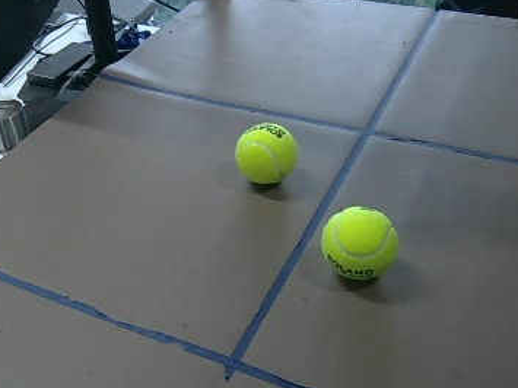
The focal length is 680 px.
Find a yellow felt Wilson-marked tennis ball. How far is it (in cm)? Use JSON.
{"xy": [358, 238], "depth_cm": 60.9}
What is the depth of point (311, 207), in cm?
73.3
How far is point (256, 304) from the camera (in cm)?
62.9
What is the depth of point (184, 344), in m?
0.600
